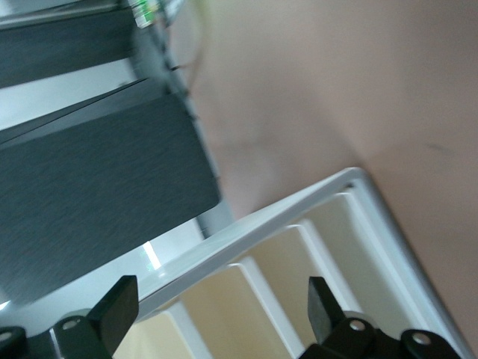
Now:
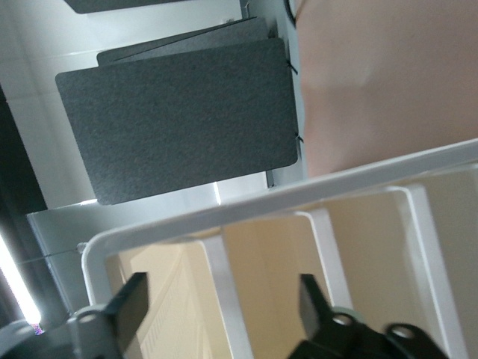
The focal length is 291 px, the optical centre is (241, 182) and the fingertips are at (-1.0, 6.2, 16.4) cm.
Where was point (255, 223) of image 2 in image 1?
[201, 282]
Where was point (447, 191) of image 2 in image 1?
[326, 216]
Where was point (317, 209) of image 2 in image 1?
[244, 258]
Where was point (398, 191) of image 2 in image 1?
[294, 227]
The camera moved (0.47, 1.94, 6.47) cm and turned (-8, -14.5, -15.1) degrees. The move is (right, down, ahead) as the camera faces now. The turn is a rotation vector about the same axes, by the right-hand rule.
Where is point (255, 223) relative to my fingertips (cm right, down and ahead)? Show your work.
Match in image 1: (201, 282)
Lens distortion: small, but there's too little parallax to triangulate reliably
Depth by eye ≈ 20.4 cm
Right of the camera = (x - centre x) × depth / focal length = (255 - 241) × 20.4 / 291 = 1.0 cm
Down from the camera = (y - centre y) × depth / focal length = (223 - 182) × 20.4 / 291 = 2.9 cm
From the fingertips = (right, down, depth) - fingertips = (1.0, 2.9, 20.4) - (-1.0, 6.2, 16.4) = (2.0, -3.3, 4.0) cm
Is that point where the fingertips would close? no
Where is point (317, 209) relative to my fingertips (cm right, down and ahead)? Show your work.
Match in image 1: (244, 258)
Lens distortion: small
Corrected for the turn = (244, 258) rotated by (8, 14.5, 15.1) degrees = (303, 225)
Shift in y = 225 - 209 = 16 px
Pixels from centre = 225 - 182 = 43 px
Depth = (focal length × move down - pixels from centre × move ahead) / shift = (291 × 1.94 - 43 × 6.47) / 16 = (564.54 - 278.21) / 16 = 286.33 / 16 = 17.9 cm
Right of the camera = (x - centre x) × depth / focal length = (317 - 241) × 17.9 / 291 = 4.7 cm
Down from the camera = (y - centre y) × depth / focal length = (209 - 182) × 17.9 / 291 = 1.7 cm
From the fingertips = (right, down, depth) - fingertips = (4.7, 1.7, 17.9) - (-1.0, 6.2, 16.4) = (5.7, -4.5, 1.5) cm
Is that point where the fingertips would close? no
